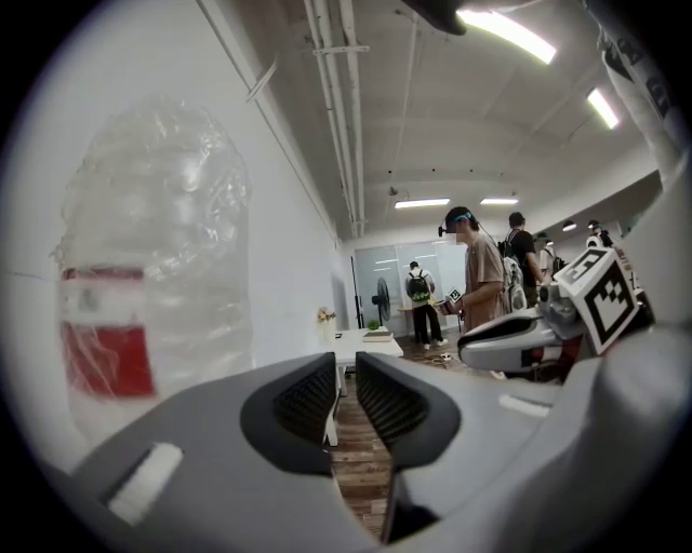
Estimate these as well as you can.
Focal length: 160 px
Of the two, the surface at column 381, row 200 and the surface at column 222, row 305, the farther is the surface at column 381, row 200.
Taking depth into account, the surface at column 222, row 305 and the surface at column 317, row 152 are 2.8m apart.
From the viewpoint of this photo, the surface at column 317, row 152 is 2.2m away.
